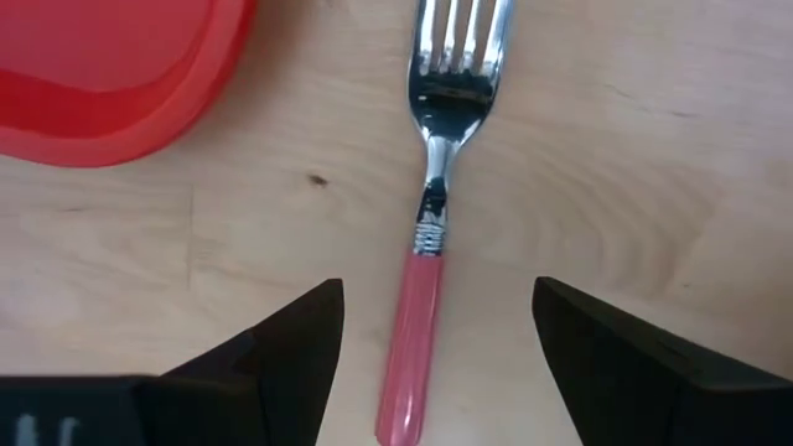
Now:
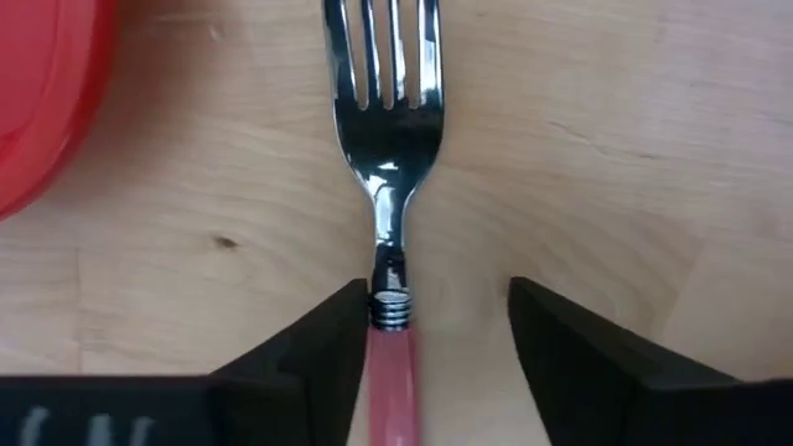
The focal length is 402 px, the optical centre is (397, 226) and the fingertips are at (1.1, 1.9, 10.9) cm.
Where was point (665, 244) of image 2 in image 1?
[692, 192]
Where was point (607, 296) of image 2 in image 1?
[637, 235]
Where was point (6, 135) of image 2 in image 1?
[149, 86]
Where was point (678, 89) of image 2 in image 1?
[714, 56]
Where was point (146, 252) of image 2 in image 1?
[251, 187]
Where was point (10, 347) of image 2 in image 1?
[136, 265]
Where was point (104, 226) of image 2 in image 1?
[217, 165]
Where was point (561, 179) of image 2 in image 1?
[605, 132]
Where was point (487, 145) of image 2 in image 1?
[542, 101]
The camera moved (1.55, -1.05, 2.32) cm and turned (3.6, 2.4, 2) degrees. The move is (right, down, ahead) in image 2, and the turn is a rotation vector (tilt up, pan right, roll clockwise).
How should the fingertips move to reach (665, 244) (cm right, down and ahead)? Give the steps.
In image 1: (692, 192)
Lens distortion: small
Without the rotation = (692, 192) rotated by (-3.6, -2.4, -2) degrees = (665, 208)
Parallax in y = 208 - 244 = -36 px
Pixels from centre = 208 - 226 = -18 px
Depth = (focal length × move down - pixels from centre × move ahead) / parallax = (402 × (-1.05) - (-18) × 2.32) / (-36) = (-422.1 - (-41.76)) / (-36) = -380.34 / (-36) = 10.6 cm
Right of the camera = (x - centre x) × depth / focal length = (665 - 397) × 10.6 / 402 = 7.1 cm
Down from the camera = (y - centre y) × depth / focal length = (244 - 226) × 10.6 / 402 = 0.5 cm
Offset = (right, down, depth) - fingertips = (7.1, 0.5, 10.6) - (1.1, 1.9, 10.9) = (6.0, -1.4, -0.3) cm
Would closing now pinch that exact spot? no
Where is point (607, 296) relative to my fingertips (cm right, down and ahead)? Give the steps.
In image 1: (637, 235)
Lens distortion: small
Without the rotation = (637, 235) rotated by (-3.6, -2.4, -2) degrees = (616, 252)
Parallax in y = 252 - 296 = -44 px
Pixels from centre = 252 - 226 = 26 px
Depth = (focal length × move down - pixels from centre × move ahead) / parallax = (402 × (-1.05) - 26 × 2.32) / (-44) = (-422.1 - 60.32) / (-44) = -482.42 / (-44) = 11.0 cm
Right of the camera = (x - centre x) × depth / focal length = (607 - 397) × 11.0 / 402 = 5.7 cm
Down from the camera = (y - centre y) × depth / focal length = (296 - 226) × 11.0 / 402 = 1.9 cm
Offset = (right, down, depth) - fingertips = (5.7, 1.9, 11.0) - (1.1, 1.9, 10.9) = (4.6, 0.0, 0.1) cm
Would closing now pinch that exact spot? maybe
